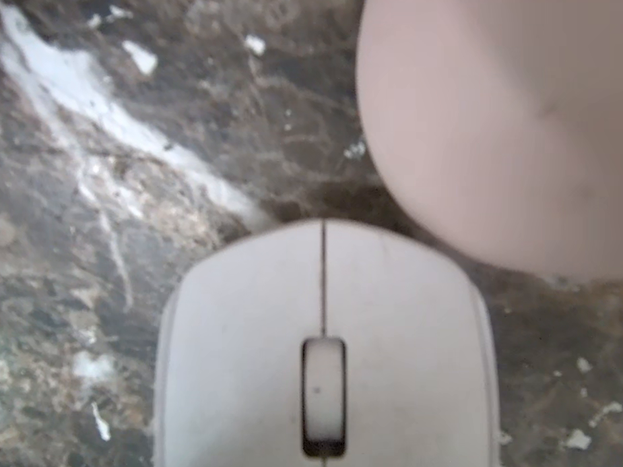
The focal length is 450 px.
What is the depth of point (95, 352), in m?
0.095
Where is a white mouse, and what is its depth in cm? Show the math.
Pixel: (326, 400)
Edge pixels: (155, 440), (496, 440)
Size in pixels = 496 − 155 = 341 px
Actual size ≈ 5.4 cm
Distance from the camera = focal length × actual size ÷ size in pixels = 450 × 5.4 ÷ 341 = 7.1 cm
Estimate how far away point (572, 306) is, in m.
0.088
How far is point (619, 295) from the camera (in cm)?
8.6
